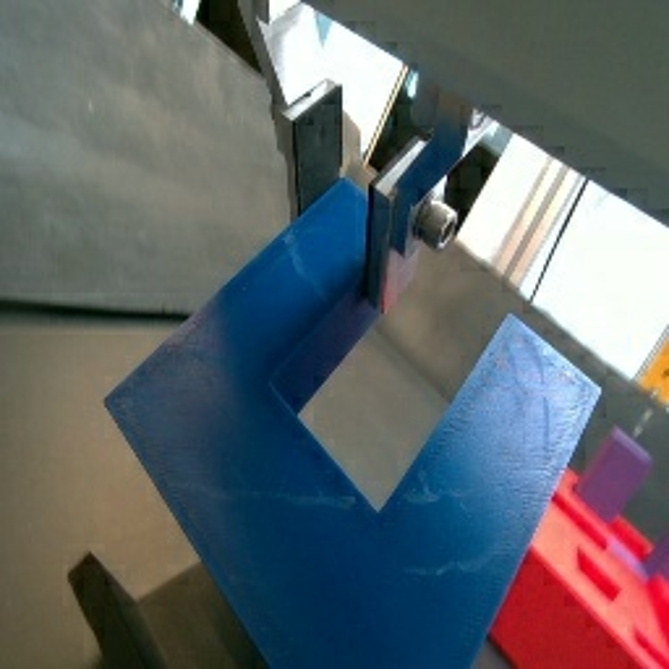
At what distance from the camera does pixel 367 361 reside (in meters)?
0.489

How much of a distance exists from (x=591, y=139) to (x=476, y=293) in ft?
1.709

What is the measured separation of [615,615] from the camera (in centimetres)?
23.0

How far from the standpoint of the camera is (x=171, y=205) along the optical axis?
0.312 m

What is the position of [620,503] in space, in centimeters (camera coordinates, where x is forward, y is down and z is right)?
(34.8, 11.0, 25.3)

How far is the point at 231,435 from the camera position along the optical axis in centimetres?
10.5

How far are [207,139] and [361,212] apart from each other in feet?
0.871

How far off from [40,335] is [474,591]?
22.8 cm

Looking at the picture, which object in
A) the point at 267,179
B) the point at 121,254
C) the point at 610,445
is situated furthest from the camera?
the point at 267,179

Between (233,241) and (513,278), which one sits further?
(513,278)

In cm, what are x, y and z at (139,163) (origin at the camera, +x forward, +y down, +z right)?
(29.2, -9.3, -13.5)

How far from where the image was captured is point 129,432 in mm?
106

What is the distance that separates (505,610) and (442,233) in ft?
0.673

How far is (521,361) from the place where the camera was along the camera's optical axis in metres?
0.116

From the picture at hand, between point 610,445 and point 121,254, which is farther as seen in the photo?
point 610,445

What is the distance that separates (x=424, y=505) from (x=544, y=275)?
1.982 feet

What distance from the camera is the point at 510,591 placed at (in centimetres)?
23.9

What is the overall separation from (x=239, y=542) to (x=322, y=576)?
0.020 m

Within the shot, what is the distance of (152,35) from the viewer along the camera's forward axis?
0.321 meters

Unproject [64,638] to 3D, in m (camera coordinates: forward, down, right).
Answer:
(0.128, 0.073, -0.084)

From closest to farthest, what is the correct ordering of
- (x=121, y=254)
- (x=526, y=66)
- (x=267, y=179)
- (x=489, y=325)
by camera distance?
(x=526, y=66) < (x=121, y=254) < (x=267, y=179) < (x=489, y=325)

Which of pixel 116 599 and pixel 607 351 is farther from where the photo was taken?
pixel 607 351

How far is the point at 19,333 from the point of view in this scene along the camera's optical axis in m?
0.208
